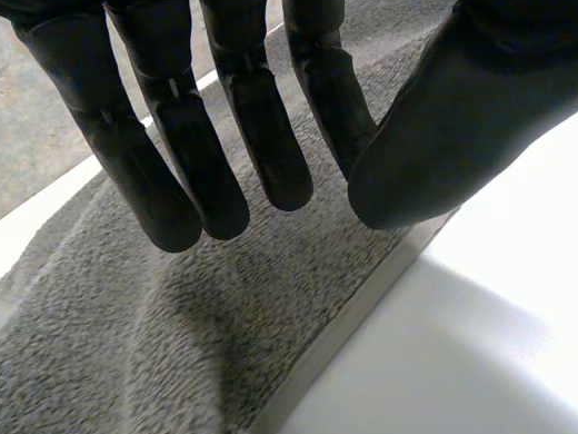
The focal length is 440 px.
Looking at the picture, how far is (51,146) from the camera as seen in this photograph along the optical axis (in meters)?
0.61

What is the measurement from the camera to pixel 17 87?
0.57 meters

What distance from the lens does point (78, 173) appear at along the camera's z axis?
59.4cm

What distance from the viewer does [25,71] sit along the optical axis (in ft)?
1.88

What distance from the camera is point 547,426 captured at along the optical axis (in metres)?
0.15

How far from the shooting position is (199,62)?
0.68m

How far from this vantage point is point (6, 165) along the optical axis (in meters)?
0.59

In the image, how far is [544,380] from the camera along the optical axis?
163 millimetres

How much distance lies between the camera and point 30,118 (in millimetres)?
589
